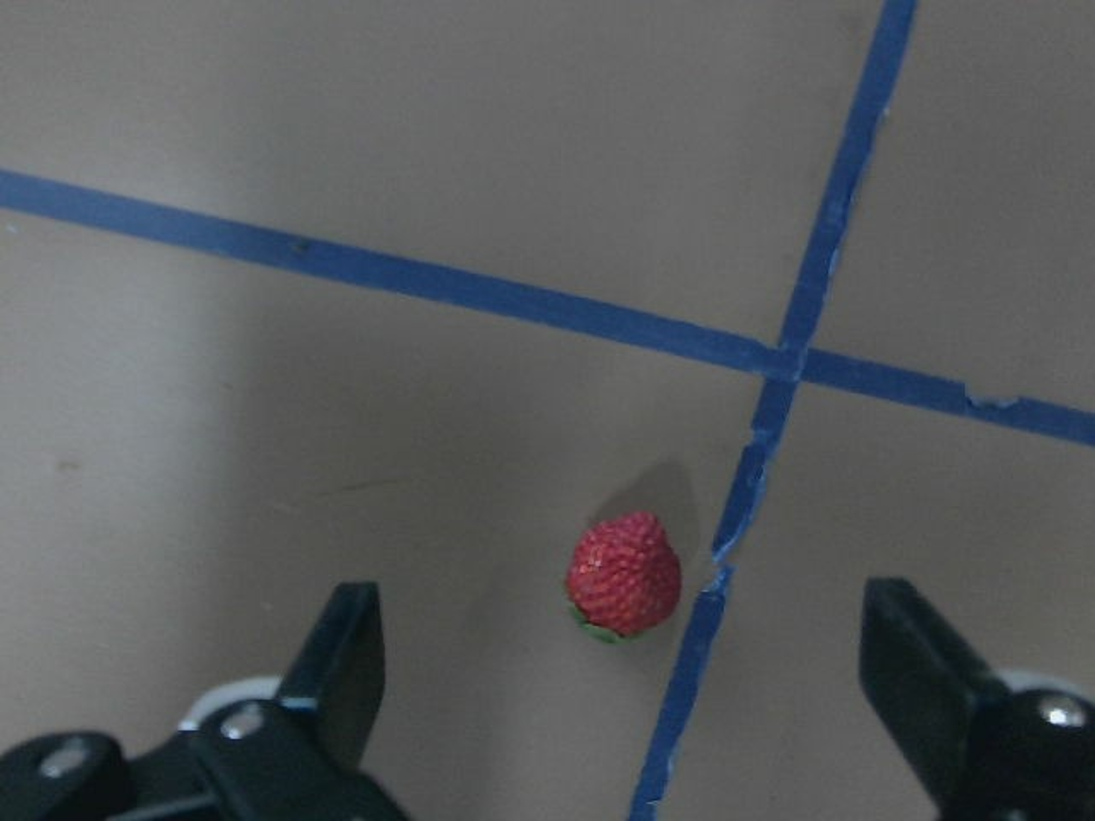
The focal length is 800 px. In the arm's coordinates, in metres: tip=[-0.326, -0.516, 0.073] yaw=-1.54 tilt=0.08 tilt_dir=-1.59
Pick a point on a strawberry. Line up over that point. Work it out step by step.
Strawberry: pixel (625, 565)
Where the gripper would land: (585, 487)
Offset right in the image ≈ 0.009 m
Offset up in the image ≈ -0.013 m
Image right, in the arm's axes = (cos(yaw), sin(yaw)) = (cos(-1.54), sin(-1.54)) = (0.031, -1.000)
Image up, in the arm's axes = (-sin(yaw), cos(yaw)) = (1.000, 0.031)
Move = offset right × image right + offset up × image up = 0.009 × (0.031, -1.000) + (-0.013) × (1.000, 0.031) = (-0.013, -0.009) m
Goal = tip + move = (-0.326, -0.516) + (-0.013, -0.009) = (-0.339, -0.525) m
Distance to move = √((-0.013)² + (-0.009)²) = 0.016 m
Lined up to begin with (within 0.02 m)? 0.016 < 0.02, so yes
